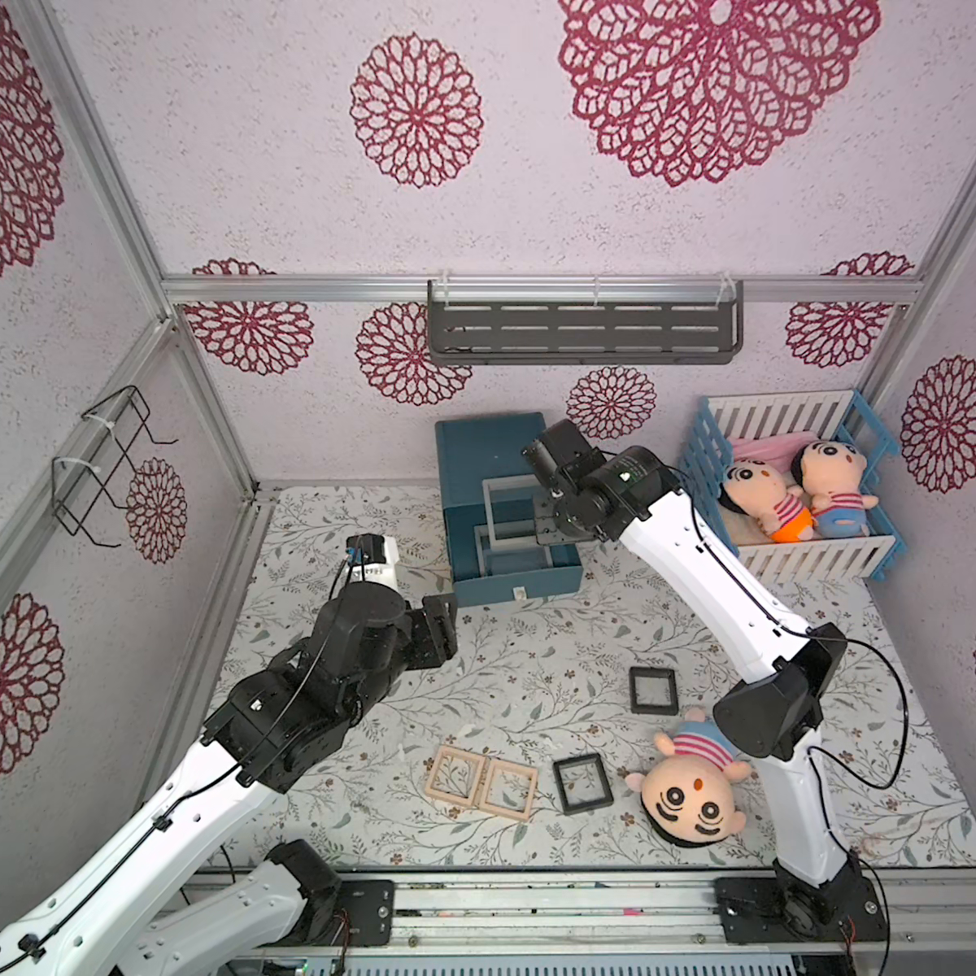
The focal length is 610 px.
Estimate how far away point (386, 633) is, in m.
0.50
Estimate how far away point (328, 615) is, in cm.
47.5
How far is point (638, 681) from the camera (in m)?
0.95
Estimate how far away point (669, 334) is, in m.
0.96
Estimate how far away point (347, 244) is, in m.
0.91
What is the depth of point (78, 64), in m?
0.74
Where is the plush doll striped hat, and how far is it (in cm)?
(685, 793), 76.4 cm
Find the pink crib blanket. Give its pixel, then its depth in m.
(784, 448), 1.140 m
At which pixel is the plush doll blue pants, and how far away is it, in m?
(830, 472), 1.039 m
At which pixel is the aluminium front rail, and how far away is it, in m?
(441, 916), 0.766 m
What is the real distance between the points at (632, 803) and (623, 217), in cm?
84.2
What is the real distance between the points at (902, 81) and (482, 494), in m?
0.75
